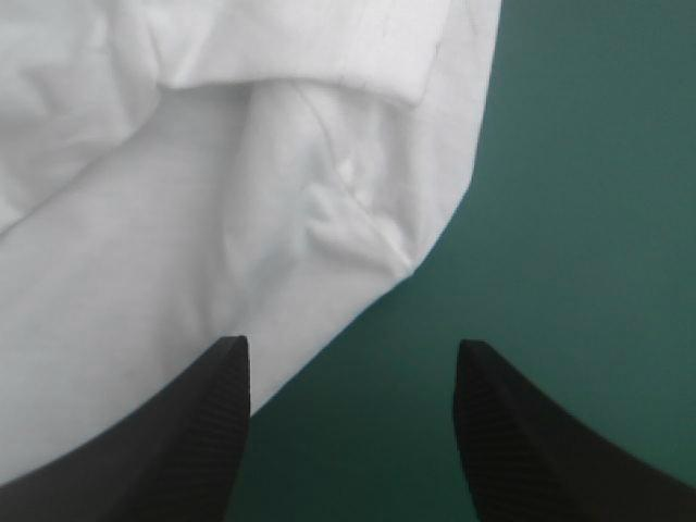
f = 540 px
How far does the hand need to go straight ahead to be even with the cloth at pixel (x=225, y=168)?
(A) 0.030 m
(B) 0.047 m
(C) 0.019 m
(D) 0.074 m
(B) 0.047 m
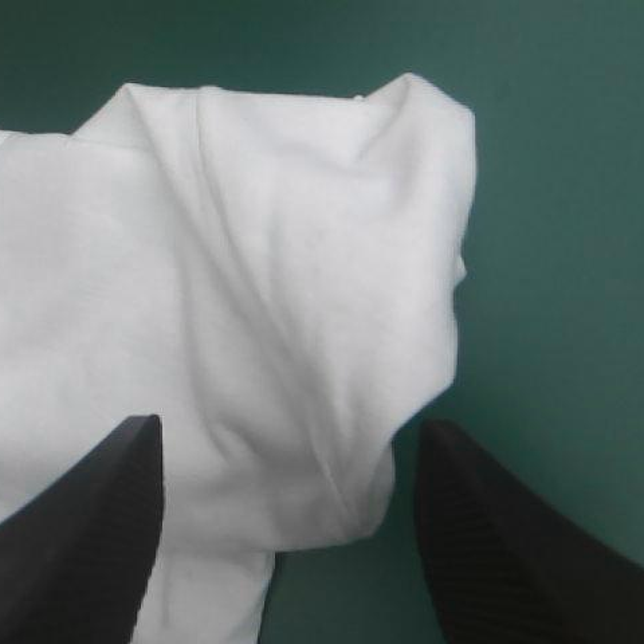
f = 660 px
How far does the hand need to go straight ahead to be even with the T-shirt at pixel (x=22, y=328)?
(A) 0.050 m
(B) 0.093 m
(B) 0.093 m
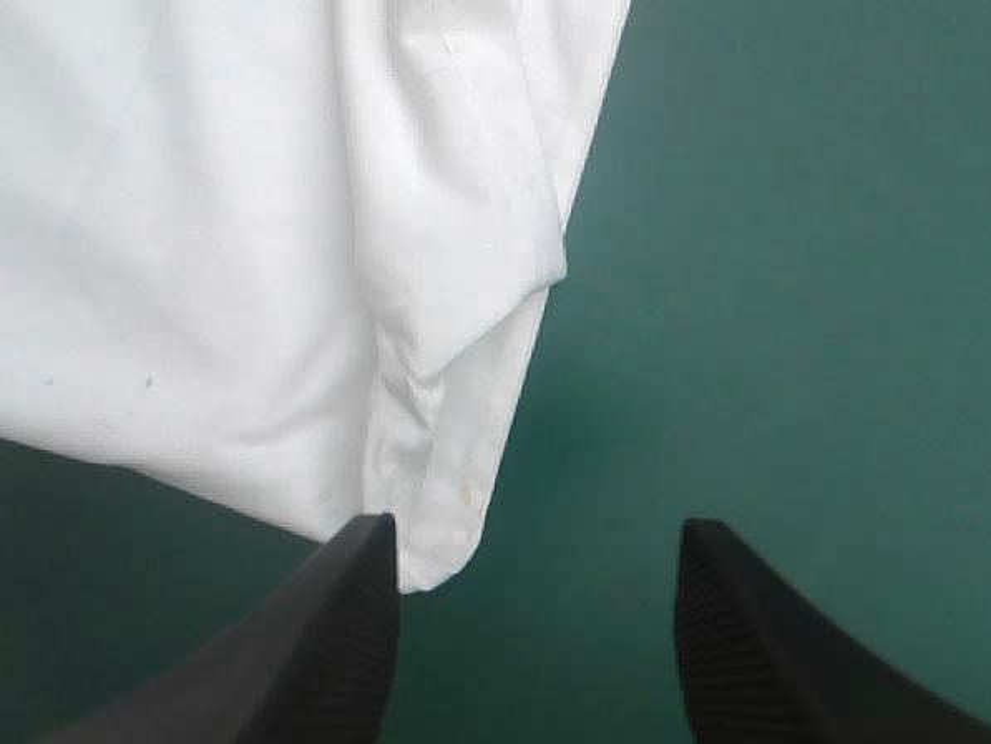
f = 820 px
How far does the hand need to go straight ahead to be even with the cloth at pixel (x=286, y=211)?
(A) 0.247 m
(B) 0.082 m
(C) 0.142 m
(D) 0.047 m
(C) 0.142 m
